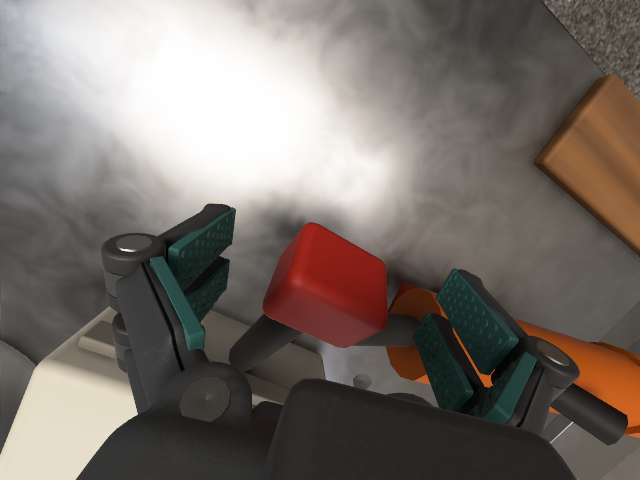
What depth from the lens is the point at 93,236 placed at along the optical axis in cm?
24.4

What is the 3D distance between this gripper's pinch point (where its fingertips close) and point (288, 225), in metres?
0.14

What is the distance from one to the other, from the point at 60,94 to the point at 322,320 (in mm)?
288

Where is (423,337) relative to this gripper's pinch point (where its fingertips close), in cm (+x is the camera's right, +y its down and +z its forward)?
(5.0, 3.3, 0.1)

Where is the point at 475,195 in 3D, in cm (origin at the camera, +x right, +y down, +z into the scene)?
(17.5, -5.0, 27.8)

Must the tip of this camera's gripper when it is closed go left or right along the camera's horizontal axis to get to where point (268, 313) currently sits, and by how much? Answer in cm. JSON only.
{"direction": "left", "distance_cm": 3.0}

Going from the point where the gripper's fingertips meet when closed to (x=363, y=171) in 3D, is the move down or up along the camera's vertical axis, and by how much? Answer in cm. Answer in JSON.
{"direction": "up", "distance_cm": 9.2}

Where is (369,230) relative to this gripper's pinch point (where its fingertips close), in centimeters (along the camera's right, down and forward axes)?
(4.8, -3.2, 14.1)

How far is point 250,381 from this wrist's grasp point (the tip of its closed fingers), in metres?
0.14

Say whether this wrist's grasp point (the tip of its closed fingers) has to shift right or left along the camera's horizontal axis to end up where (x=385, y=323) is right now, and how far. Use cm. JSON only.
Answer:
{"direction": "right", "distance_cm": 2.1}

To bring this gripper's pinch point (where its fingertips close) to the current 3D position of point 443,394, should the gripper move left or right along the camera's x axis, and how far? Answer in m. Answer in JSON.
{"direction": "right", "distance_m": 0.048}

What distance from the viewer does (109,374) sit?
0.17 metres

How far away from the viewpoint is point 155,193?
0.784 feet

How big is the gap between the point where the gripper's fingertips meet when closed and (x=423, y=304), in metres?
0.11

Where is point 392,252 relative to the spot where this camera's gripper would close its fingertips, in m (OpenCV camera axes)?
(0.077, -0.006, 0.153)

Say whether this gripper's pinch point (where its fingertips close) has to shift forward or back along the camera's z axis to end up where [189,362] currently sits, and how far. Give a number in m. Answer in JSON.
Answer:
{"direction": "back", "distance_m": 0.080}

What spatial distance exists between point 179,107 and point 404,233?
255 mm

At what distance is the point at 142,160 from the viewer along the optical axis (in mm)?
229

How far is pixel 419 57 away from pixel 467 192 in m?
0.14

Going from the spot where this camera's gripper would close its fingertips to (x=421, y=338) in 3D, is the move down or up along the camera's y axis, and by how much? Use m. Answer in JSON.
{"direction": "down", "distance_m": 0.033}
